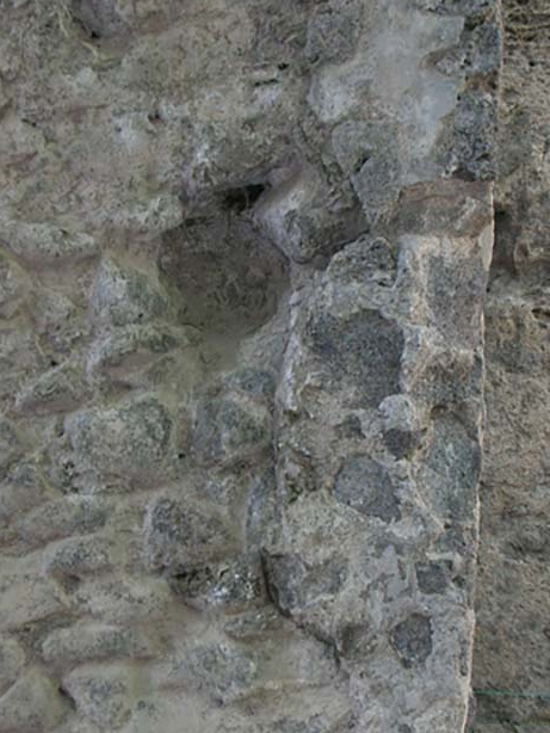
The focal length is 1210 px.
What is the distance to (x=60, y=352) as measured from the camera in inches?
85.5

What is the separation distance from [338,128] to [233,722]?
1.04 m

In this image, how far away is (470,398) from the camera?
2.06 meters

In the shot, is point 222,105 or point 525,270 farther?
point 525,270

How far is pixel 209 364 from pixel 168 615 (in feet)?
1.49

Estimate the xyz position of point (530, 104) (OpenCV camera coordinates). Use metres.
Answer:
(0.56, -0.57, 2.67)

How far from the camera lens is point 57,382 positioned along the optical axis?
84.9 inches

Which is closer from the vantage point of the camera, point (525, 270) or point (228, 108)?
point (228, 108)

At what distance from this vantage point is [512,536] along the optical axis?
270 centimetres

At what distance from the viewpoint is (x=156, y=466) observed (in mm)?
2149

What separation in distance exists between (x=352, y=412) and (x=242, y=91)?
24.0 inches

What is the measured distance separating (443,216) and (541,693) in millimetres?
1222

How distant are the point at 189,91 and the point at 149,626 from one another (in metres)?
0.96

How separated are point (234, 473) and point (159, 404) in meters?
0.18

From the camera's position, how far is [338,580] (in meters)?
2.05

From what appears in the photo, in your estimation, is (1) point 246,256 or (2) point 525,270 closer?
(1) point 246,256

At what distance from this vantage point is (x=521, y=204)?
267 cm

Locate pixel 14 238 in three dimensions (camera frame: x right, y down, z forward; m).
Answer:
(-0.46, -0.23, 2.17)

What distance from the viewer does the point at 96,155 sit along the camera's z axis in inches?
86.6

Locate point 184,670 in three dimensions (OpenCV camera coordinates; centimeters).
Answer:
(-16, 54, 212)

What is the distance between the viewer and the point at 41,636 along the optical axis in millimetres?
2152
